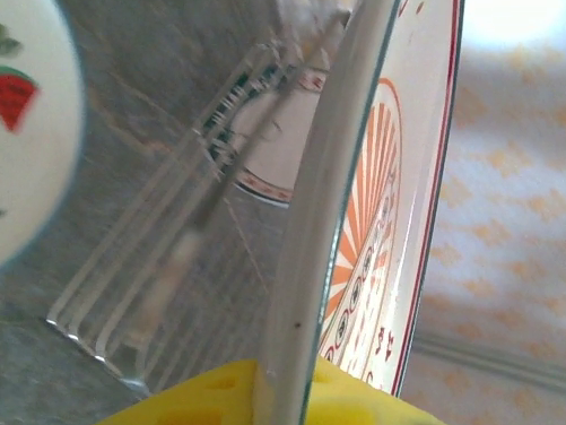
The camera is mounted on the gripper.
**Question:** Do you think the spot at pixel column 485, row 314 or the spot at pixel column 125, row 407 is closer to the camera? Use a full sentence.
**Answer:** Between the spot at pixel column 485, row 314 and the spot at pixel column 125, row 407, the one that comes first in depth is the spot at pixel column 125, row 407.

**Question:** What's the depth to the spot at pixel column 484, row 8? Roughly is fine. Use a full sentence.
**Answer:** Seen from the camera, the spot at pixel column 484, row 8 lies at a depth of 18 in.

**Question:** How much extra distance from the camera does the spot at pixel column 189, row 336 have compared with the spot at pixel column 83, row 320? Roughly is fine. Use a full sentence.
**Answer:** From the viewpoint, the spot at pixel column 189, row 336 is farther than the spot at pixel column 83, row 320 by approximately 6 in.

